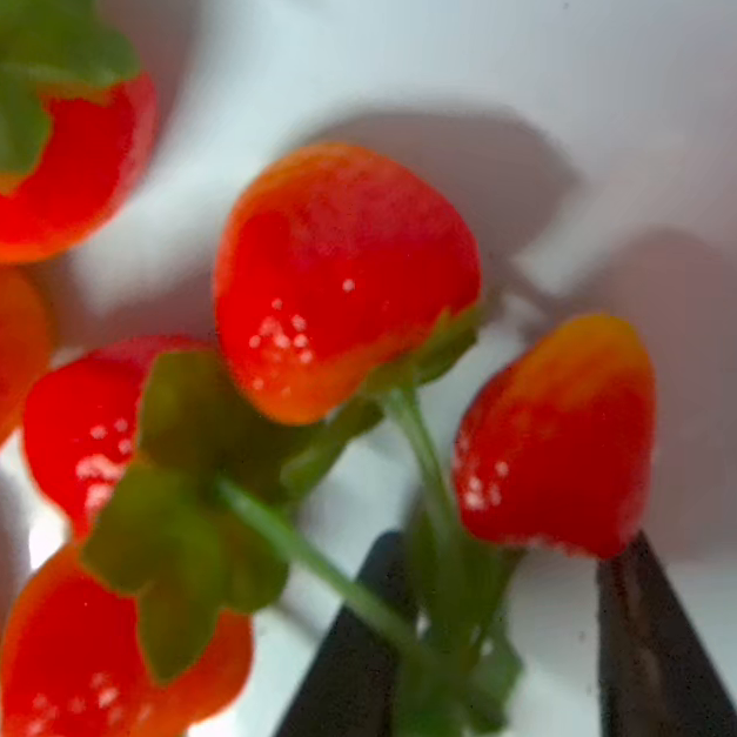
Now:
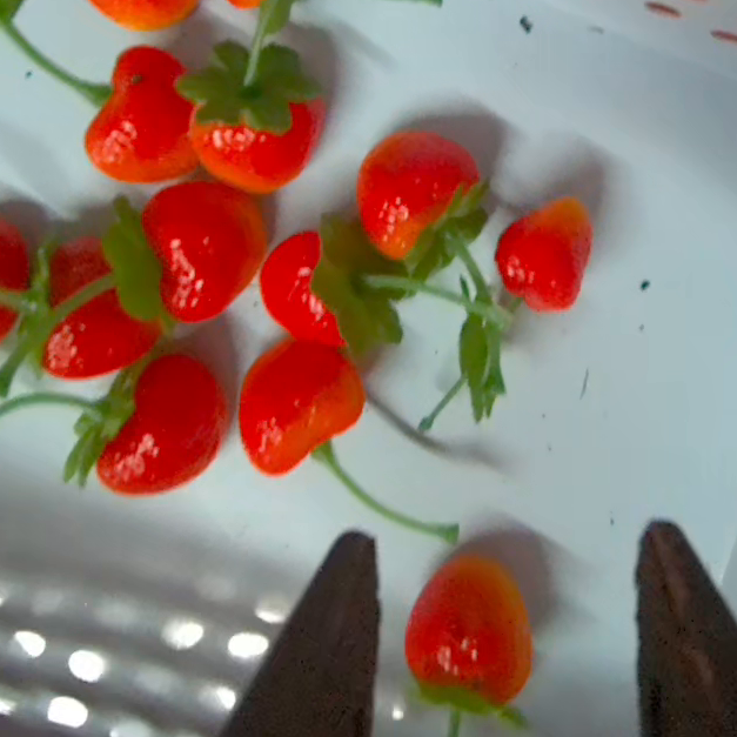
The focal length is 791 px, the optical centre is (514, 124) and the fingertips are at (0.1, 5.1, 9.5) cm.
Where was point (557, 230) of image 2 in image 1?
[594, 399]
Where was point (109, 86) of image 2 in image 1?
out of view
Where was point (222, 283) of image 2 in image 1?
out of view
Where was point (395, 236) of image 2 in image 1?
[283, 388]
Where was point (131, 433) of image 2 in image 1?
out of view
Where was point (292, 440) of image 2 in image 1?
out of view
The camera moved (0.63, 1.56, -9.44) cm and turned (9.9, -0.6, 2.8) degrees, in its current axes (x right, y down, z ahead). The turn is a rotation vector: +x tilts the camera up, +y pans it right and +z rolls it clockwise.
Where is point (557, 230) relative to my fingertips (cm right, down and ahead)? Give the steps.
Match in image 1: (594, 399)
Lens distortion: small
With the camera's turn undone = (594, 399) rotated by (-9.9, 0.6, -2.8) degrees = (627, 559)
Disparity in y = 559 - 230 = 329 px
Pixels from centre = 559 - 124 = 435 px
Depth = (focal length · move down - pixels from centre · move ahead) / disparity = (791 · 1.56 - 435 · (-9.44)) / 329 = (1233.96 - (-4106.4)) / 329 = 5340.36 / 329 = 16.2 cm
Right of the camera ≈ 0.9 cm
Down from the camera ≈ 2.0 cm
Offset = (right, down, depth) - fingertips = (0.9, 2.0, 16.2) - (0.1, 5.1, 9.5) = (0.8, -3.1, 6.7) cm
Between the fingers? no
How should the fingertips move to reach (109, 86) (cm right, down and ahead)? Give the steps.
Match in image 1: out of view, so can't triangulate
Depth by eye ≈ 16.7 cm
Right of the camera = (x - centre x) · depth / focal length = (109 - 514) · 16.7 / 791 = -8.6 cm
Down from the camera = (y - centre y) · depth / focal length = (86 - 124) · 16.7 / 791 = -0.8 cm
Offset = (right, down, depth) - fingertips = (-8.6, -0.8, 16.7) - (0.1, 5.1, 9.5) = (-8.7, -5.9, 7.2) cm
Between the fingers? no
